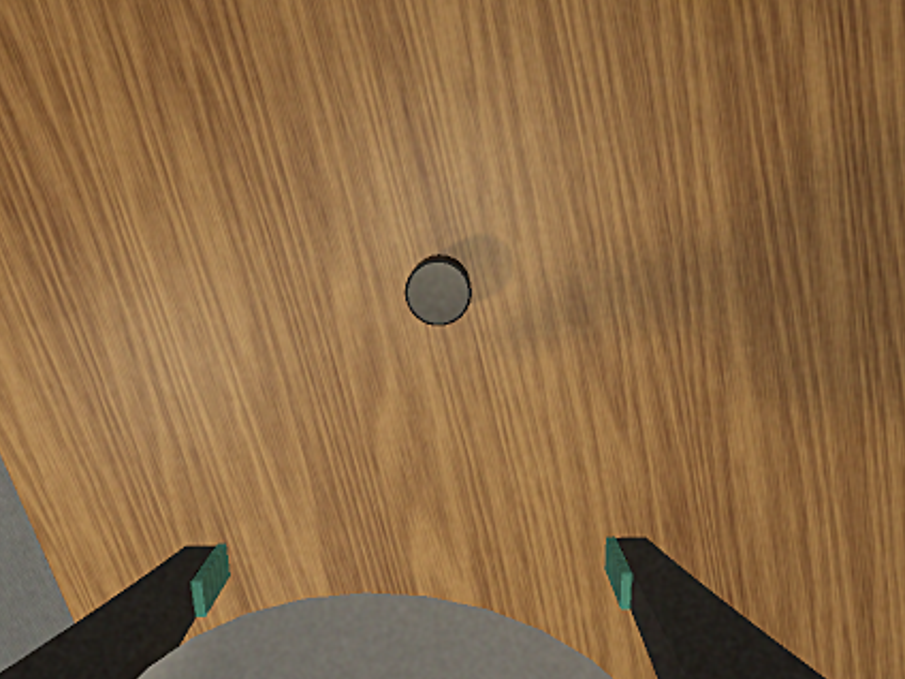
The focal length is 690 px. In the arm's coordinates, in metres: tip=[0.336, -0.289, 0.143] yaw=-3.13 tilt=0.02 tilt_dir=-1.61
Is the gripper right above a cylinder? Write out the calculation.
Cylinder: at (438, 291)
Going straight down, the gripper lands at: (434, 406)
Gap right in the picture ≈ 0.004 m
Gap up in the picture ≈ 0.046 m
Picture right, in the arm's axes = (cos(yaw), sin(yaw)) = (cos(-3.13), sin(-3.13)) = (-1.000, -0.012)
Picture up, in the arm's axes = (-sin(yaw), cos(yaw)) = (0.012, -1.000)
Move = gap right · picture right + gap up · picture up = 0.004 · (-1.000, -0.012) + 0.046 · (0.012, -1.000) = (-0.003, -0.046) m
Goal = tip + move = (0.336, -0.289) + (-0.003, -0.046) = (0.333, -0.335) m
Distance to move = √((-0.003)² + (-0.046)²) = 0.046 m
Lined up (within 0.02 m)? 0.046 ≥ 0.02, so no
